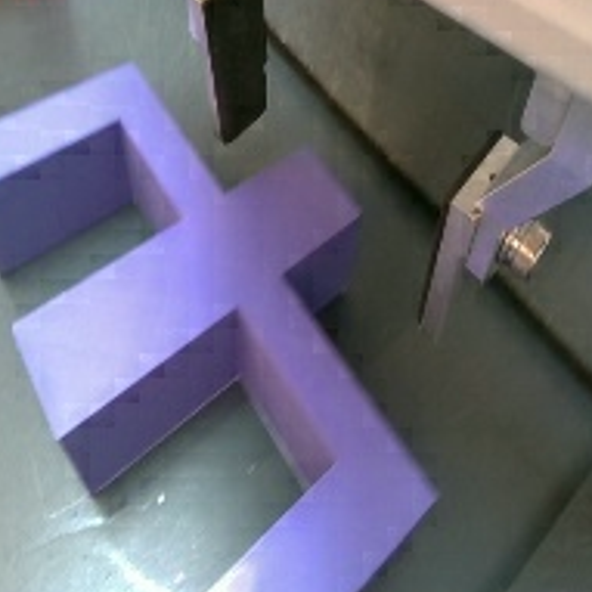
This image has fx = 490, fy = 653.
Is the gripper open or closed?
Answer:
The gripper is open, with a clear gap between its fingers.
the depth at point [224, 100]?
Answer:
0.158 m
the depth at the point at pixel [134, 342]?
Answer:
0.129 m
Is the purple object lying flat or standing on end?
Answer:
Lying flat
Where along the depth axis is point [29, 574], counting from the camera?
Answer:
0.129 m
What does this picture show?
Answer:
A purple block-like object with several straight arms lies on a dark grey-green surface, with a gripper's two fingers above it.
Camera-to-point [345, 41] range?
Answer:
0.216 m
